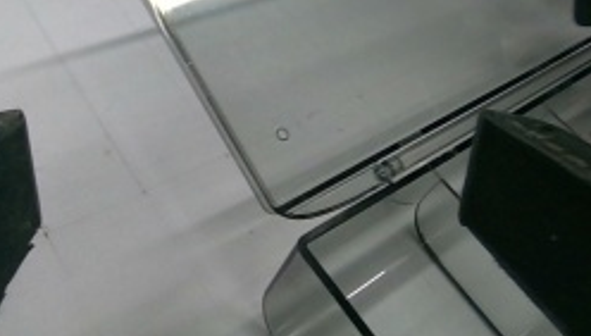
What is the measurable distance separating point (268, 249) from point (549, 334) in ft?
0.297

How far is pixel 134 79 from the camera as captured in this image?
17.1 cm

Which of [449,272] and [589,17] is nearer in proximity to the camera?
[449,272]

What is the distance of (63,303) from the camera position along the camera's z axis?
0.126 metres

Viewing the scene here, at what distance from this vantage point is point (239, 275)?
146 millimetres

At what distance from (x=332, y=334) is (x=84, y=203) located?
7.9 centimetres

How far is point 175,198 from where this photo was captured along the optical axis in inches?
6.00

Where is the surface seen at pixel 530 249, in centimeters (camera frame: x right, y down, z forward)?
(3.5, 1.2, 8.4)

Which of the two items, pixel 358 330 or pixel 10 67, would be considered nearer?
pixel 358 330

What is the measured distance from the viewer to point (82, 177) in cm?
14.6

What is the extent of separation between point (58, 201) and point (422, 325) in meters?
0.111

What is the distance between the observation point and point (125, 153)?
154 mm

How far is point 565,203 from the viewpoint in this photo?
7.6 centimetres

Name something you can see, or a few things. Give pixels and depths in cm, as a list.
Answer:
- box (384, 322): 15.3 cm

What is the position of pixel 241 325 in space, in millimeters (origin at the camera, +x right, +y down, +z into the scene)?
(-15, 42, 139)

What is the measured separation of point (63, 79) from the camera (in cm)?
16.1

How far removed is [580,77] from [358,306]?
9.7cm
